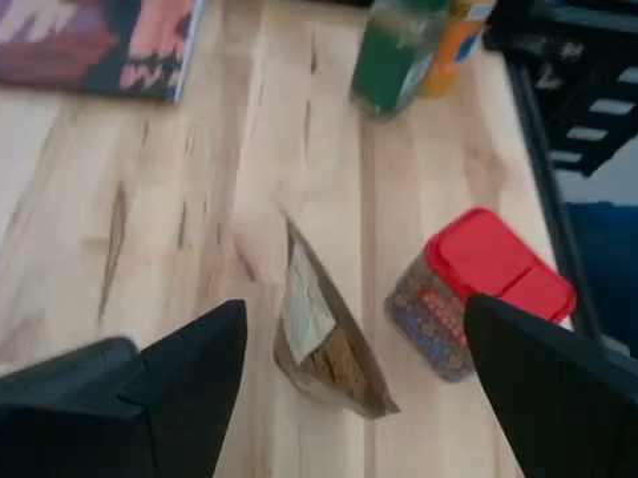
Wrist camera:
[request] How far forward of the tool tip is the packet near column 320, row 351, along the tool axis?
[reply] Along the tool axis, the packet near column 320, row 351 sits beyond the tool tip by 48 mm.
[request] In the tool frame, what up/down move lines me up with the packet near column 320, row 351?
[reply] The TCP, moving up or down in the gripper's own frame to center on the packet near column 320, row 351, needs to go 42 mm down.
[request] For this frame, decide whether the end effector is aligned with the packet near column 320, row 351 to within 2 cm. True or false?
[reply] False.
